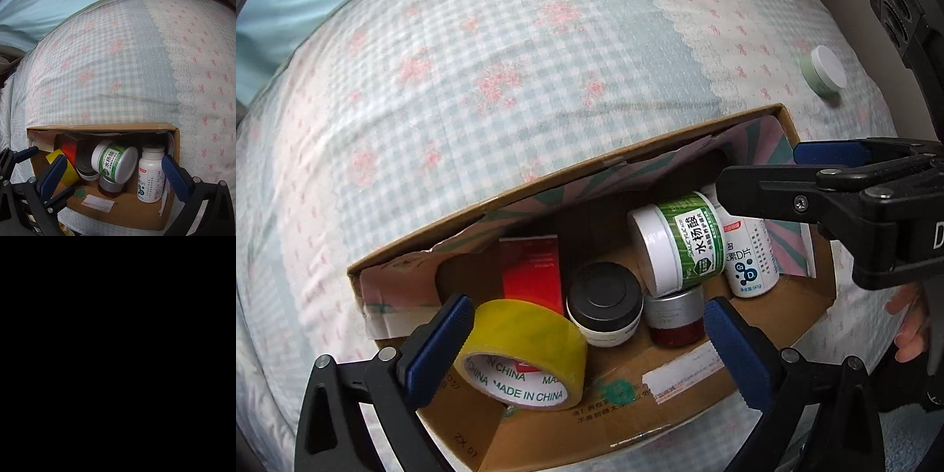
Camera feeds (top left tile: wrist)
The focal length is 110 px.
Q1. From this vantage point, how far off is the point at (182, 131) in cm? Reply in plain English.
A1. 18.0 cm or so.

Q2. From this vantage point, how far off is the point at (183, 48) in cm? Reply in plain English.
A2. 17.1 cm or so.

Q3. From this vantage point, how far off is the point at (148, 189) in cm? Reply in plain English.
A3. 15.5 cm or so.

